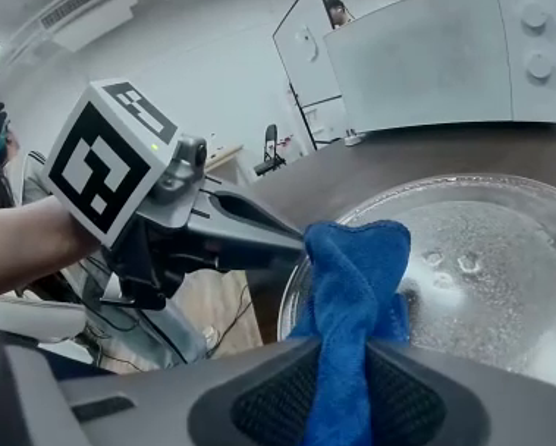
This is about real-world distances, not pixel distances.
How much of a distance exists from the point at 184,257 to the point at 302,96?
8.509 feet

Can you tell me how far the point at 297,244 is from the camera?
0.184 m

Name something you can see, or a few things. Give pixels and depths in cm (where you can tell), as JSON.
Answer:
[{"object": "blue cloth", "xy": [348, 275], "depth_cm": 10.7}, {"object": "glass turntable plate", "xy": [537, 282]}]

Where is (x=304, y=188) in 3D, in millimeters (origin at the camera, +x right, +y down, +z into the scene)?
(45, -61, 390)

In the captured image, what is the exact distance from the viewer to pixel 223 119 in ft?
9.626

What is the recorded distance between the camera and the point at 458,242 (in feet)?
0.422

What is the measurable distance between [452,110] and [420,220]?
0.994ft

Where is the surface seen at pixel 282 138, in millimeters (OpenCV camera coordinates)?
(29, -1202, 3113)

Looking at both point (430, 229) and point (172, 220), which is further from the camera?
point (430, 229)

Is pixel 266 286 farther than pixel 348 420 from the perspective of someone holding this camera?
Yes

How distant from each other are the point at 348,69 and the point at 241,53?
3.083m

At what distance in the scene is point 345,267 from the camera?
0.110m

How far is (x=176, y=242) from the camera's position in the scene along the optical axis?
15.8 cm

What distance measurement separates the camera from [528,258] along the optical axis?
0.083 metres

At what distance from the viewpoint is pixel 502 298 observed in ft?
0.264

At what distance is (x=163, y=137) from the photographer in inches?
5.28

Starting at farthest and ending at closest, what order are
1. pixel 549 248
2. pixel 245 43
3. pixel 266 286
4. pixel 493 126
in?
pixel 245 43 → pixel 493 126 → pixel 266 286 → pixel 549 248

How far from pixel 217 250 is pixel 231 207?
0.055 meters
